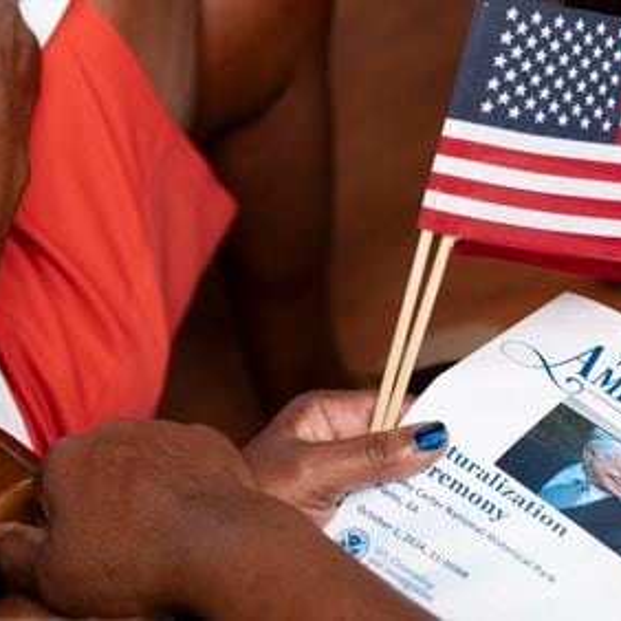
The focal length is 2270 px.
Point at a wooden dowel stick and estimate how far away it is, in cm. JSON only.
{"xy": [401, 329], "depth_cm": 110.7}
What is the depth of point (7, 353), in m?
1.241
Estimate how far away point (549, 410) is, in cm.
113.5
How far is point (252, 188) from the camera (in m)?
1.546
